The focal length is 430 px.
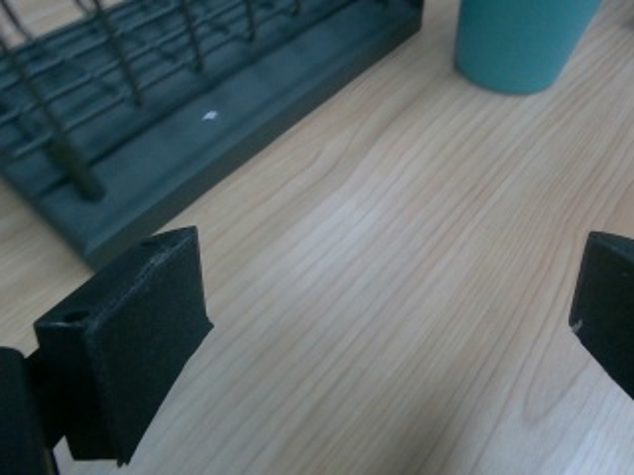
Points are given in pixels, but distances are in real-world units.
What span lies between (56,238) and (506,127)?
0.682 ft

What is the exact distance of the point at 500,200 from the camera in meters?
0.180

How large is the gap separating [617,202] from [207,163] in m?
0.176

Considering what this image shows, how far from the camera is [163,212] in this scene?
17.7 centimetres

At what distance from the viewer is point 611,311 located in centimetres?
7.9

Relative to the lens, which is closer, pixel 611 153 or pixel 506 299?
pixel 506 299

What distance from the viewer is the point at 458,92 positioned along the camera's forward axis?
22.6 centimetres

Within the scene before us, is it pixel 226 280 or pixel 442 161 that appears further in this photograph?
pixel 442 161

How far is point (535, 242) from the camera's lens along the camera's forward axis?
0.546 feet

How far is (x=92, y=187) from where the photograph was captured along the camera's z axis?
162 millimetres

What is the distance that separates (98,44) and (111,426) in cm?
16.7

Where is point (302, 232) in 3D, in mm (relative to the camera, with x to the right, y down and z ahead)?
(-6, -2, 175)

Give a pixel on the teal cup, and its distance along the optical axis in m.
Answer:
(520,40), 0.196 m

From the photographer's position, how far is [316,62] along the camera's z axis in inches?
8.57

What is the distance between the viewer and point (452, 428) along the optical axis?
5.06 inches

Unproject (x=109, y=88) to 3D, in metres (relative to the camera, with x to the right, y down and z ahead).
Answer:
(-0.084, -0.061, 0.182)

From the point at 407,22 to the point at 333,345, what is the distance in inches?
7.78

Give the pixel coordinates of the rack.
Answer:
[127, 109]
